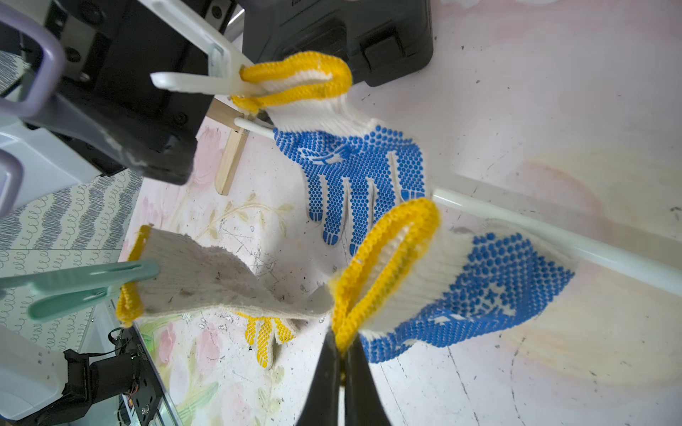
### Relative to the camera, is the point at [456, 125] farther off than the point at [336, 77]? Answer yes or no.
Yes.

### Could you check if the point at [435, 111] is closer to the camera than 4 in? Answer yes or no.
No.

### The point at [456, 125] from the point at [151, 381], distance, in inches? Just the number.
24.0

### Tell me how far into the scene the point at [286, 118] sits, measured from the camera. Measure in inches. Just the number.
5.6

